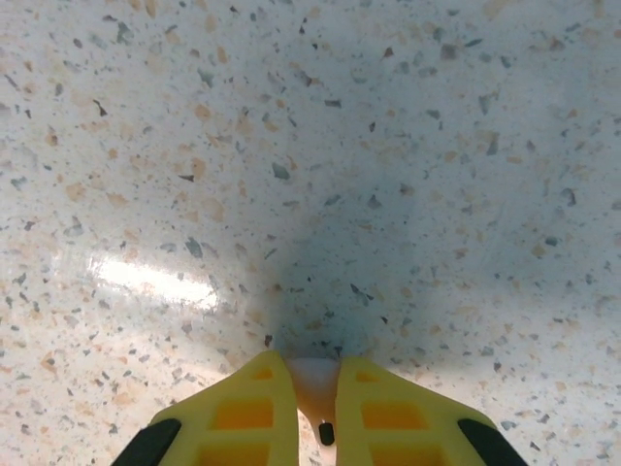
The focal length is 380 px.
Straight-line distance, the surface at [346, 160] to the speckled table at [291, 146]? No need to be exact. -> 12 millimetres.
How far is the surface at [346, 160] from where the picture was taken? No need to be exact. -> 80 millimetres.
Please report the distance between the lens and the surface at [470, 175]. No need to be exact. -> 82 millimetres.
Please give distance of the surface at [162, 365] from the surface at [470, 175]. No need to be exact. -> 88 millimetres.
Looking at this photo, what's the depth of the surface at [171, 121]? No need to be exact. -> 78 millimetres.
Depth estimate for the speckled table at [291, 146], please. No need to be exact. -> 79 millimetres.
